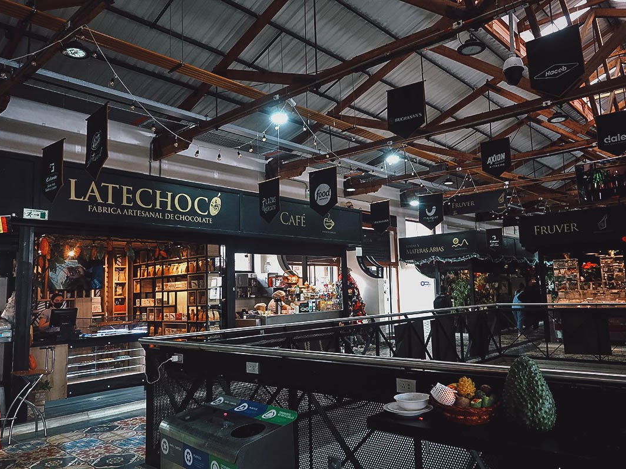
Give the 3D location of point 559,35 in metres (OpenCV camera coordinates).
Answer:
(2.89, -2.34, 5.40)

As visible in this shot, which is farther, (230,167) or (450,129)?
(230,167)

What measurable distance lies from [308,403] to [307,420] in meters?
0.10

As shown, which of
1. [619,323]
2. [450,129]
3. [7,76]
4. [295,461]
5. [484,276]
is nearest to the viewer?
[295,461]

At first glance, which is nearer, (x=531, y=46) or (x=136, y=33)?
(x=531, y=46)

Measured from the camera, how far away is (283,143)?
9.42m

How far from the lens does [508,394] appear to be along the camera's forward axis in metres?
1.95

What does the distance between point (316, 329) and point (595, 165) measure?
40.0 ft

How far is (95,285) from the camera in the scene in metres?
10.1

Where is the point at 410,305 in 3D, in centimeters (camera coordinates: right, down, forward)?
(368, 267, 1752)

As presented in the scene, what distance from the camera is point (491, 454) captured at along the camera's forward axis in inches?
84.1

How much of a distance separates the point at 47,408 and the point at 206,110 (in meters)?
6.01

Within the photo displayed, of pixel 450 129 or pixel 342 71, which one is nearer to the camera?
pixel 342 71

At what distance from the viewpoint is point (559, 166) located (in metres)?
19.1

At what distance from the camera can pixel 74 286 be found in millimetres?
9948

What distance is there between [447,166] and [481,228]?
39.1 feet

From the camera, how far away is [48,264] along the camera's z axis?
8.04 meters

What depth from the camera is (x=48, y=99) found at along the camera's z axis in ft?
27.1

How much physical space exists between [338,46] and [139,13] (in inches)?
140

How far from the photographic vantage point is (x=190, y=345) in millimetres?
3630

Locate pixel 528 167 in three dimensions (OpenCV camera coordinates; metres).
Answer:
(8.47, -2.63, 18.06)

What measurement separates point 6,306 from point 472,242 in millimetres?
12611

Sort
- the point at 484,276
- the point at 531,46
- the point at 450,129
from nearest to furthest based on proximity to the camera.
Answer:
1. the point at 531,46
2. the point at 450,129
3. the point at 484,276
